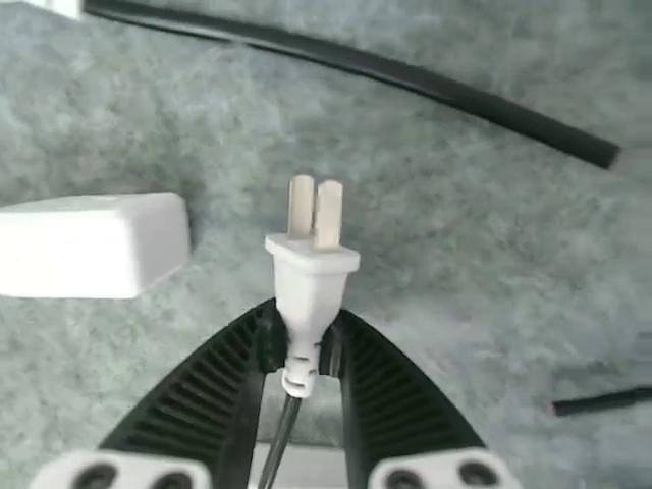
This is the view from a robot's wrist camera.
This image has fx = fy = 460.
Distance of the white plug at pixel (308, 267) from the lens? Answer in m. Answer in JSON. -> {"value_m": 0.105}
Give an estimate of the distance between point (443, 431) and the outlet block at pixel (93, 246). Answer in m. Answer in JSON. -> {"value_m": 0.083}
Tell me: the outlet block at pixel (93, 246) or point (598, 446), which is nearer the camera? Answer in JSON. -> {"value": "outlet block at pixel (93, 246)"}
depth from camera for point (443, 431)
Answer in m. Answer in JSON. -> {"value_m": 0.085}
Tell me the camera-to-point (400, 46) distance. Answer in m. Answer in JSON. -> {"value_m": 0.111}
